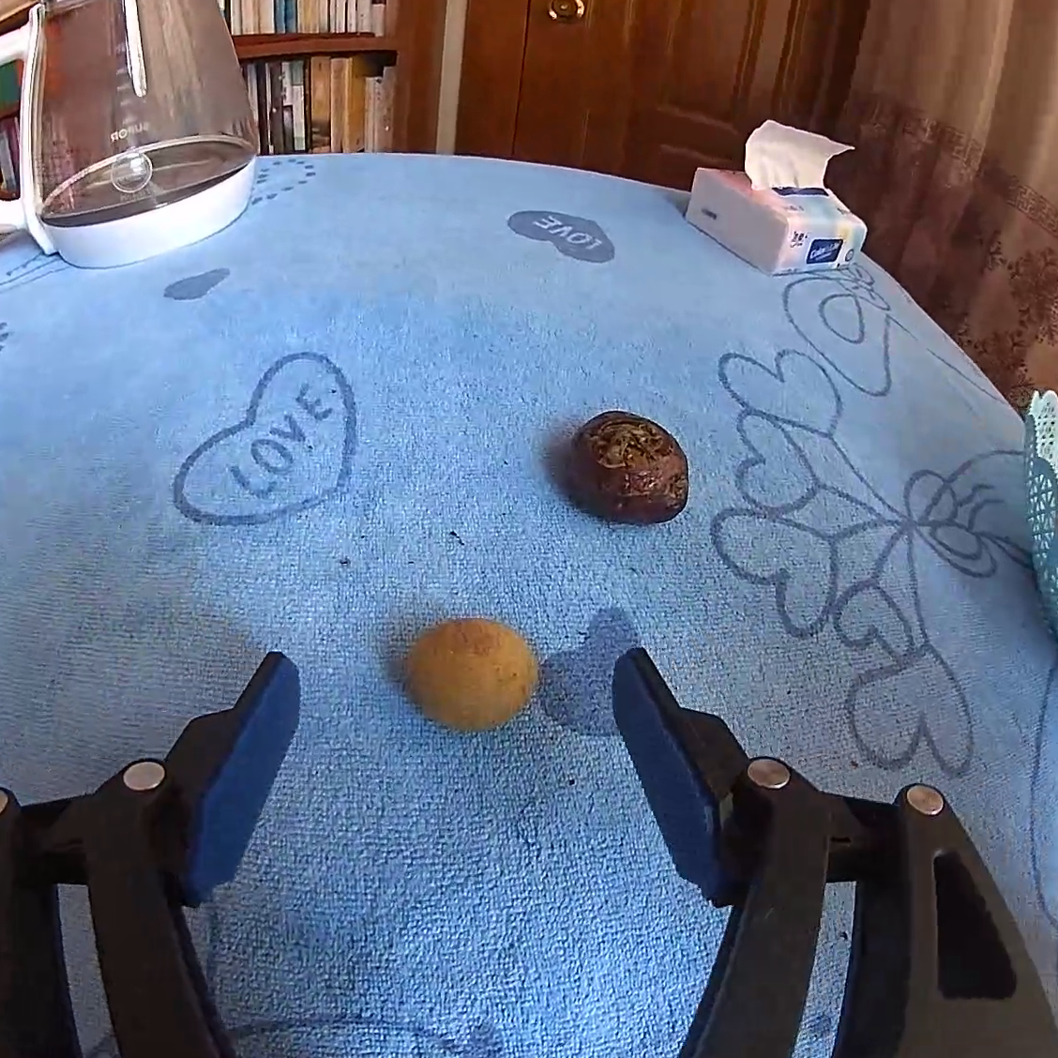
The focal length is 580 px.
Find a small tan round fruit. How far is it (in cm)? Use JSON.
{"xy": [469, 671], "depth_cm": 12.1}
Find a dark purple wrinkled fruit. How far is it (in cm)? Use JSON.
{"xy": [630, 472], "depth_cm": 16.6}
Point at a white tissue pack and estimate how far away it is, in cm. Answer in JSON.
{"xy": [771, 209], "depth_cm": 30.5}
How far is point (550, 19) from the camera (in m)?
0.858
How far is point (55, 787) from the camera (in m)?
0.105
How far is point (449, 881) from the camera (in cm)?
10.7
